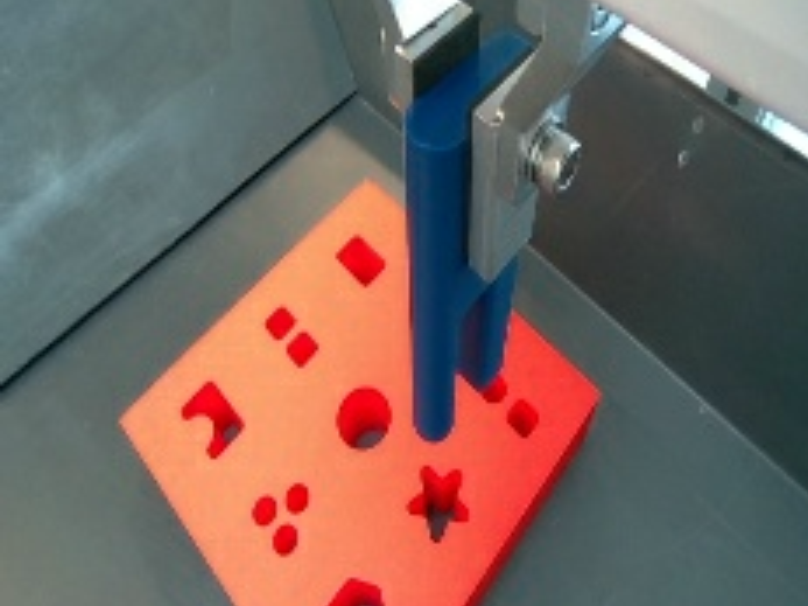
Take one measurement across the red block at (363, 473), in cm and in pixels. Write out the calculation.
Real size: about 23.1 cm
Edge pixels: (214, 324), (481, 592)
Apparent size = sqrt((481 - 214)^2 + (592 - 324)^2) = 378 px
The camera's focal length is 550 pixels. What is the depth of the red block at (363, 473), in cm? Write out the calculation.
Depth = focal length * real size / apparent size = 550 * 23.1 / 378 = 33.6 cm
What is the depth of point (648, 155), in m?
0.386
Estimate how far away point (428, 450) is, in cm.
34.9
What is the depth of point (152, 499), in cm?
38.7
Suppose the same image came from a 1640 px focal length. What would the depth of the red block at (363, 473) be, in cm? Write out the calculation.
Depth = focal length * real size / apparent size = 1640 * 23.1 / 378 = 100.2 cm
